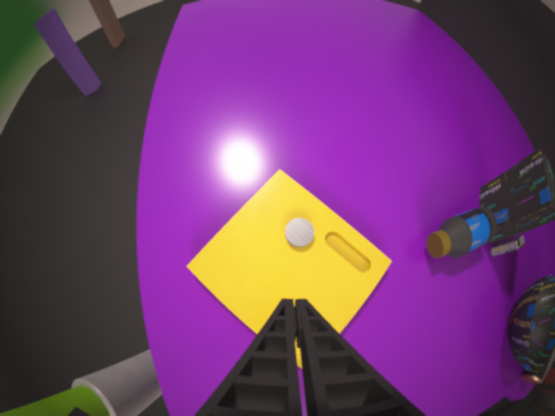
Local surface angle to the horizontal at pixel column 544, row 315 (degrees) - 60°
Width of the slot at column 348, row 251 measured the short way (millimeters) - 17mm
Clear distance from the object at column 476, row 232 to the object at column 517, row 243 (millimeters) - 38mm
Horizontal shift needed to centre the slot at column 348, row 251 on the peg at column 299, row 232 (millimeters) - 53mm
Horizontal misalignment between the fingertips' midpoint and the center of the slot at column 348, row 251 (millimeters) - 75mm
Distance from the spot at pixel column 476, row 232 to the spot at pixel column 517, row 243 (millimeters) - 101mm
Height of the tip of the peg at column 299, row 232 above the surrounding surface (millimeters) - 7mm
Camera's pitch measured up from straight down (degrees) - 19°
